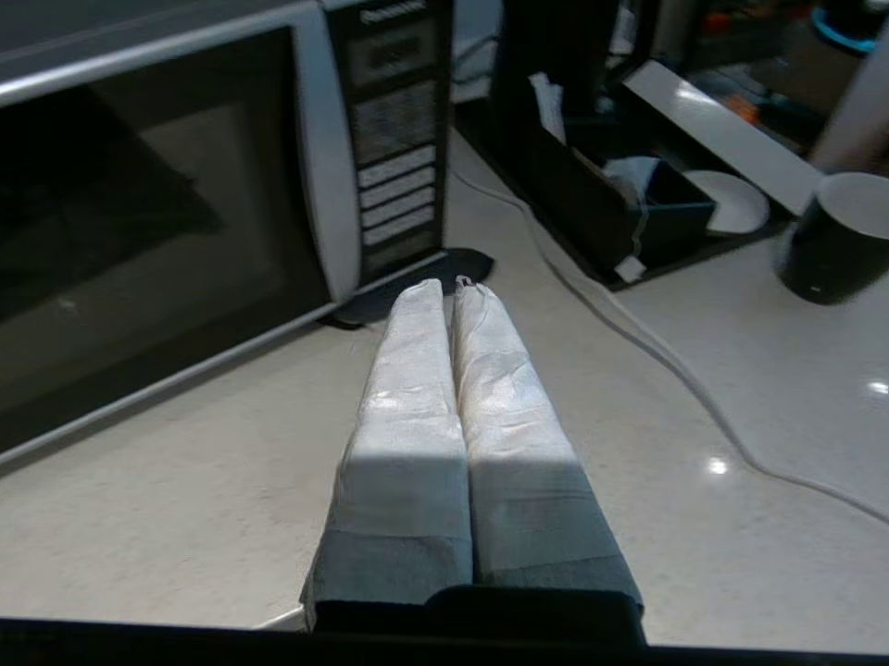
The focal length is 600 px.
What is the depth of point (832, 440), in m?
0.47
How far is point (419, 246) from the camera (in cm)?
53.6
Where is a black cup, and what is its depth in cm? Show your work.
Position in the image: (868, 218)
Endpoints: (815, 196), (884, 273)
Size in pixels = sqrt((884 - 815)**2 + (273 - 196)**2) = 103 px
Physical size ~ 8.7 cm
Depth = focal length * physical size / size in pixels = 600 * 8.7 / 103 = 50.7 cm
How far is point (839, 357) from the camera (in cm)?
52.2
